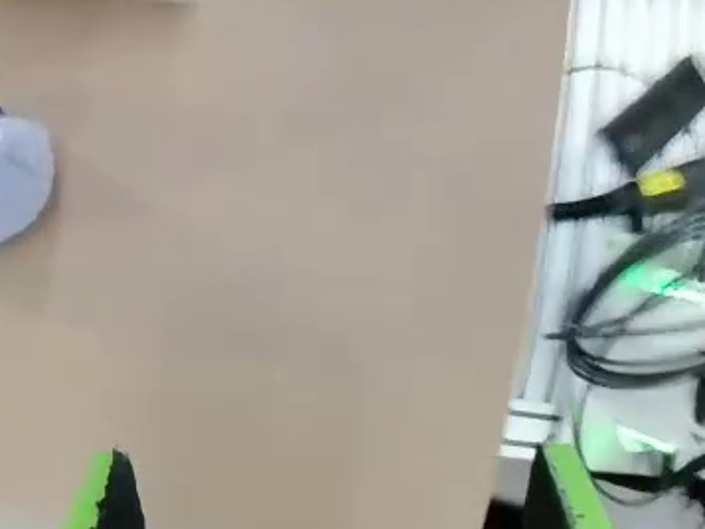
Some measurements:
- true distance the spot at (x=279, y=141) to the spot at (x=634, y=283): 15.3 inches
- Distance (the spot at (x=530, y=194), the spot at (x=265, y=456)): 10.7 inches
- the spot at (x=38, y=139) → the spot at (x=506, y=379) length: 14.4 inches
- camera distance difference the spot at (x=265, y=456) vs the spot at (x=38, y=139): 3.7 inches
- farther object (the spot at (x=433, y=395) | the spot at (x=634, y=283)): the spot at (x=634, y=283)
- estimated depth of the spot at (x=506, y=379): 20.5 inches
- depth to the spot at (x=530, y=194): 20.5 inches
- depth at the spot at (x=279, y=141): 19.3 inches
